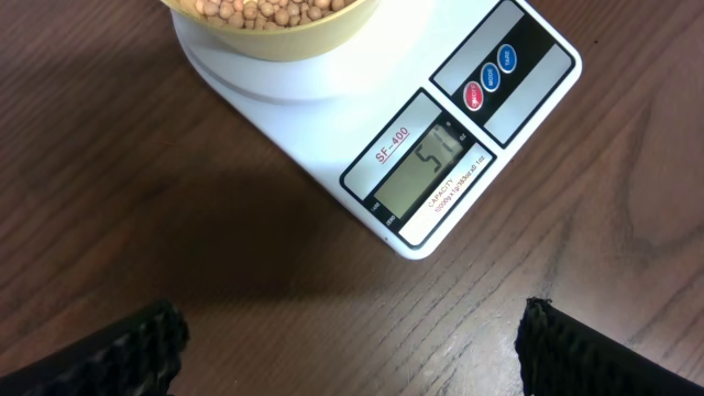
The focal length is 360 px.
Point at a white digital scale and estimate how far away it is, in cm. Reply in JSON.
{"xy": [404, 114], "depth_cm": 18.3}
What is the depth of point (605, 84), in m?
0.20
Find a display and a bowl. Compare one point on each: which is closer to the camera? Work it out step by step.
Display: at (438, 149), depth ≈ 18.3 cm
Bowl: at (297, 43), depth ≈ 14.4 cm
Depths: 14.4 < 18.3
Closer to the camera: bowl
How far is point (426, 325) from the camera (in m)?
0.18
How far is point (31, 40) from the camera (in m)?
0.21
